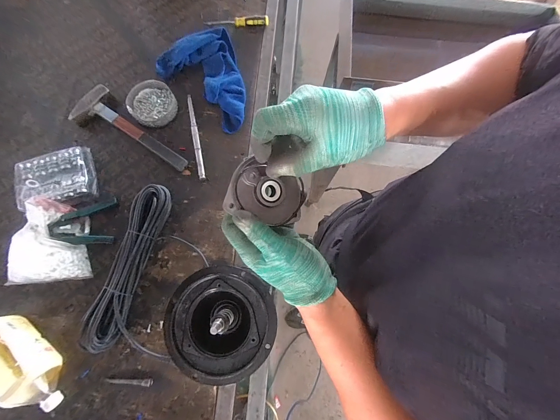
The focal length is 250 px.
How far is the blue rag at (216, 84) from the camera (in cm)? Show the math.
Edges: (158, 56), (241, 127)
Physical size parallel to the image plane ≈ 31.0 cm
Size in pixels = √((241 − 158)² + (127 − 56)²) = 109 px
Distance = focal length × physical size ÷ size in pixels = 250 × 31.0 ÷ 109 = 71.1 cm
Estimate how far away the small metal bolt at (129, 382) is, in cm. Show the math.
Edges: (106, 381), (153, 381)
Physical size parallel to the image plane ≈ 10.0 cm
Size in pixels = 153 − 106 = 47 px
Distance = focal length × physical size ÷ size in pixels = 250 × 10.0 ÷ 47 = 53.2 cm
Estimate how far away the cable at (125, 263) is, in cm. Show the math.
Edges: (149, 184), (144, 354)
Physical size parallel to the image plane ≈ 38.2 cm
Size in pixels = √((149 − 144)² + (354 − 184)²) = 170 px
Distance = focal length × physical size ÷ size in pixels = 250 × 38.2 ÷ 170 = 56.2 cm
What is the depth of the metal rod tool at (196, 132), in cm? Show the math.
Edges: (188, 94), (203, 180)
Physical size parallel to the image plane ≈ 23.3 cm
Size in pixels = √((203 − 188)² + (180 − 94)²) = 87 px
Distance = focal length × physical size ÷ size in pixels = 250 × 23.3 ÷ 87 = 67.0 cm
